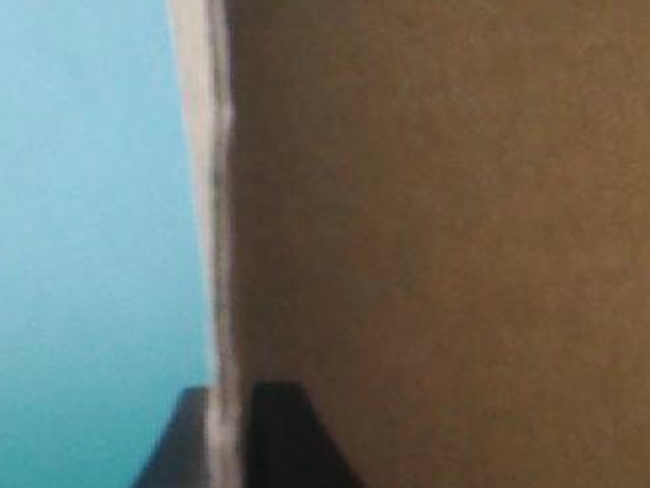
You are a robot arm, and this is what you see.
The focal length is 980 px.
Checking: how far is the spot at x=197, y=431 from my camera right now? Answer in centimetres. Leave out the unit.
10.3
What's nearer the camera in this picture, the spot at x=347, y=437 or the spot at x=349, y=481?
spot at x=349, y=481
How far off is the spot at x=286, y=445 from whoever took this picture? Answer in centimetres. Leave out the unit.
10.0
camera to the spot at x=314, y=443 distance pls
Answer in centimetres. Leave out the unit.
10.1
